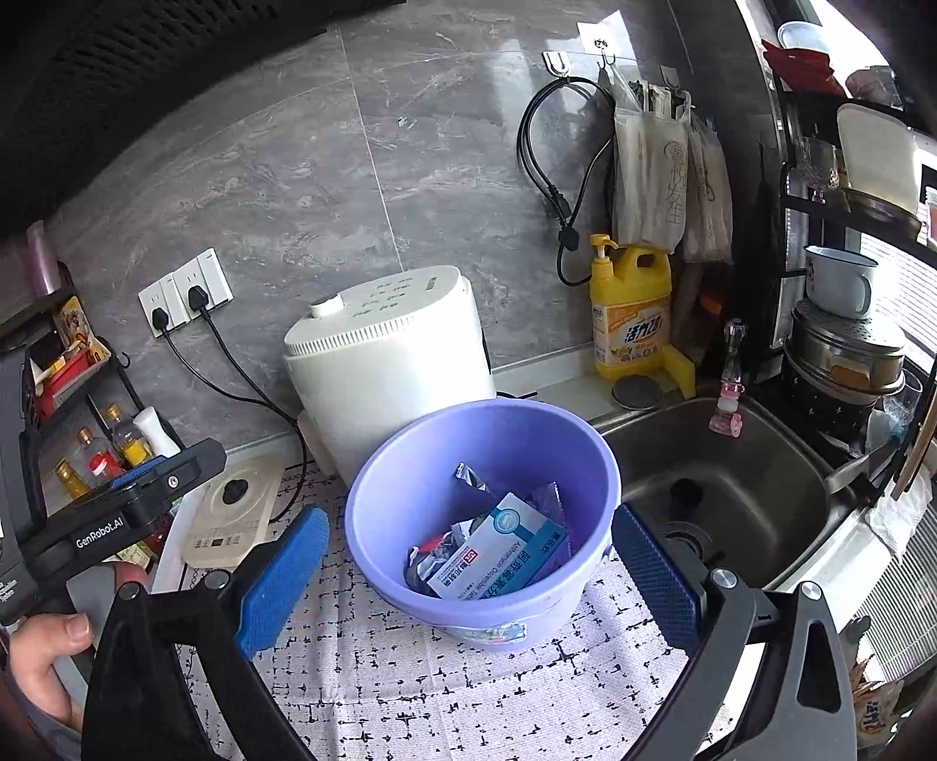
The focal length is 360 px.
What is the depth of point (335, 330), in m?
0.304
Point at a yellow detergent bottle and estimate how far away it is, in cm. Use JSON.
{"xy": [629, 291], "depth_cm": 48.2}
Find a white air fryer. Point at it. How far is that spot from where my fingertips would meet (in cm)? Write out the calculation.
Where the fingertips would meet: pixel (471, 500), depth ≈ 12.9 cm
White air fryer: pixel (392, 350), depth ≈ 29.4 cm
Ahead = object depth - fingertip depth = 29.4 - 12.9 = 16.5 cm
Right of the fingertips ≈ -6.4 cm
Down from the fingertips ≈ -7.9 cm
Distance = √(ahead² + right² + down²) = √(16.5² + (-6.4)² + (-7.9)²) = 19.4 cm
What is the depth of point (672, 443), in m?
0.525
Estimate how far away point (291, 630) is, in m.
0.318
